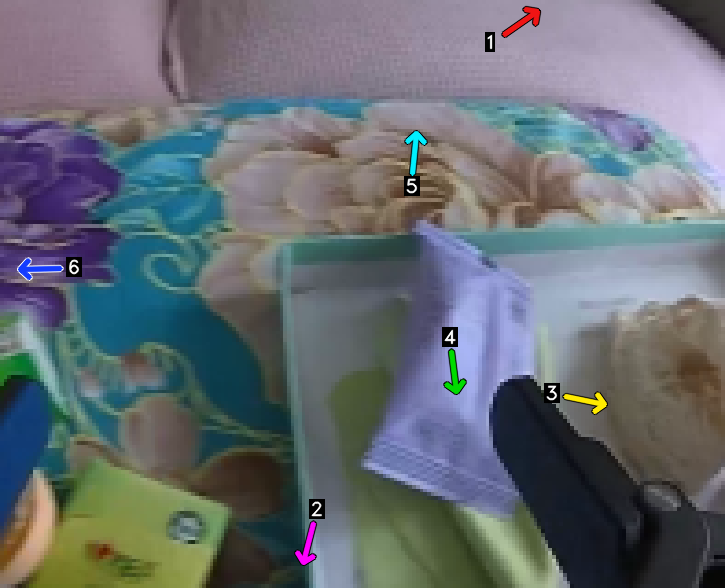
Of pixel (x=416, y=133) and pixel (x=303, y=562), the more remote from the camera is pixel (x=416, y=133).
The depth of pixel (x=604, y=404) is 21.8 cm.
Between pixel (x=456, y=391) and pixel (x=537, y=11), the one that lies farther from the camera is pixel (x=537, y=11).
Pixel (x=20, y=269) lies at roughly 20.6 cm from the camera.
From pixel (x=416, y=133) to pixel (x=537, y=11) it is 30.8 cm.
